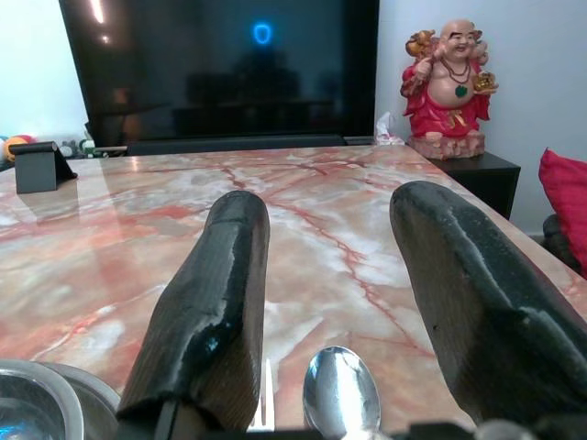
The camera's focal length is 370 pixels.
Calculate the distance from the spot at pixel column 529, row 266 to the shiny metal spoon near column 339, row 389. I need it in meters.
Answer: 0.156
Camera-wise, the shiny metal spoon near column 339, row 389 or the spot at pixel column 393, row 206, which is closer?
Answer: spot at pixel column 393, row 206
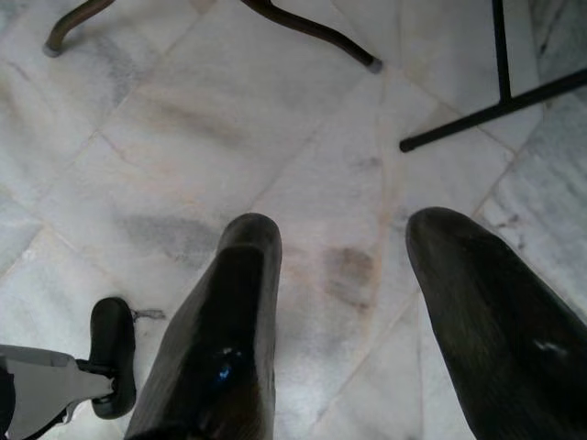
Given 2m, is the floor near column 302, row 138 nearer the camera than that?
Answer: Yep
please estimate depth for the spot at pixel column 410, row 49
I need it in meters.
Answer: 0.710
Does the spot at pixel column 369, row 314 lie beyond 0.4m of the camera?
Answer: Yep
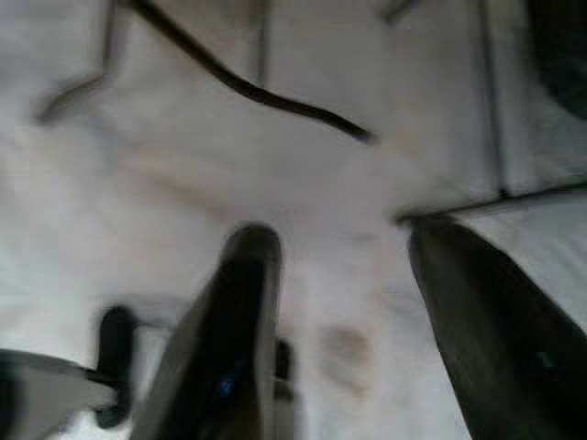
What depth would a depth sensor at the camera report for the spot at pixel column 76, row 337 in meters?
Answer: 0.631
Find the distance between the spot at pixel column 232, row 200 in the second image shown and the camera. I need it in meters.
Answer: 0.670
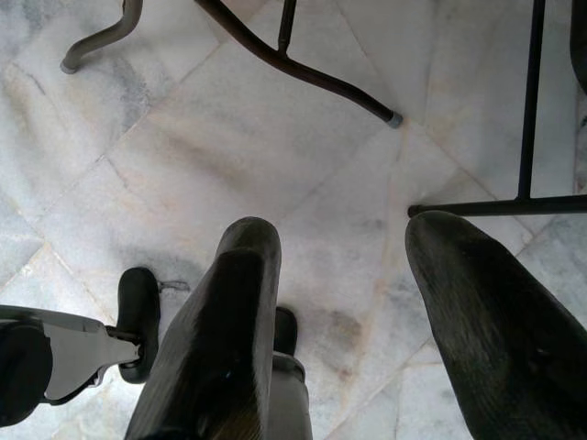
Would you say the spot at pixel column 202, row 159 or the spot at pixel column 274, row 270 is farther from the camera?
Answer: spot at pixel column 202, row 159
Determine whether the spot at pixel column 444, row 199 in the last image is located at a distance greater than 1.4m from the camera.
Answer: Nope
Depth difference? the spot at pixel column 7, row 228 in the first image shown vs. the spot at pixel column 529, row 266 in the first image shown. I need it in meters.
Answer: 0.421
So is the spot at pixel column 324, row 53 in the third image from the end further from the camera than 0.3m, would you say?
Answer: Yep
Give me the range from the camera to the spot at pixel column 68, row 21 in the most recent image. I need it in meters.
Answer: 0.716
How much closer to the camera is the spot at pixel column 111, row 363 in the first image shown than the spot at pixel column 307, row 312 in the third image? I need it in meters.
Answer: 0.401
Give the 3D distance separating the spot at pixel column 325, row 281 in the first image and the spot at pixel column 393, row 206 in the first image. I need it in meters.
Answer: 0.231
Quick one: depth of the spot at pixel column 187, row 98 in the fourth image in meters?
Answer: 0.684
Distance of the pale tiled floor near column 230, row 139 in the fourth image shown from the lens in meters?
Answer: 0.673
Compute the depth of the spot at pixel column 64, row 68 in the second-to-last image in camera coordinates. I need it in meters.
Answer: 0.766
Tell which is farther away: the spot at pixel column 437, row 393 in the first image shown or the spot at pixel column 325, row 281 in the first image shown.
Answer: spot at pixel column 325, row 281 in the first image shown
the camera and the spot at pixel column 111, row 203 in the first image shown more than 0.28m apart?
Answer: Yep
